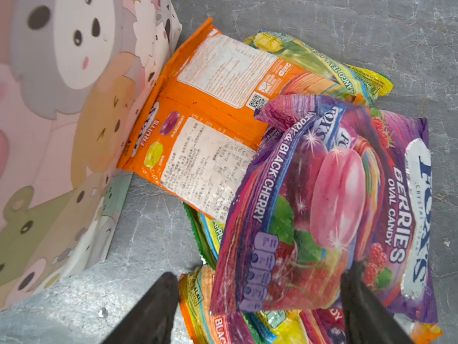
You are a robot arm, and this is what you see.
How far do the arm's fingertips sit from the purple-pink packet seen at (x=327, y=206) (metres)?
0.058 metres
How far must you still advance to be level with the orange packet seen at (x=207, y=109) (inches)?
4.1 inches
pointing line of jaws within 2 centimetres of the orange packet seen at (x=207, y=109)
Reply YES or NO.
NO
